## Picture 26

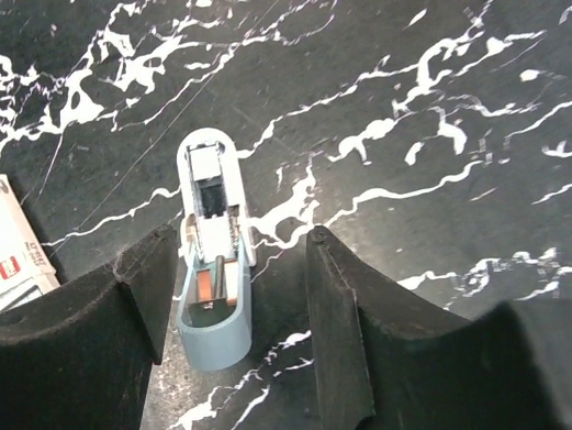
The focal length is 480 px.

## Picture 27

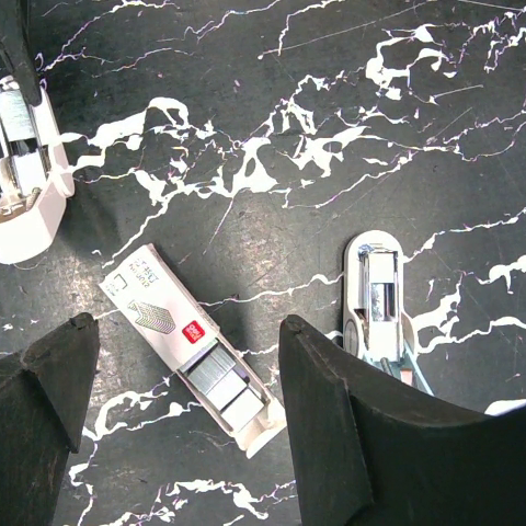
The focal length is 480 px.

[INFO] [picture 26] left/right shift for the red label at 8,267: Left: 10.1 cm
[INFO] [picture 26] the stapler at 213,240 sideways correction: Left: 1.3 cm
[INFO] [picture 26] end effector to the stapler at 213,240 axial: 2.7 cm
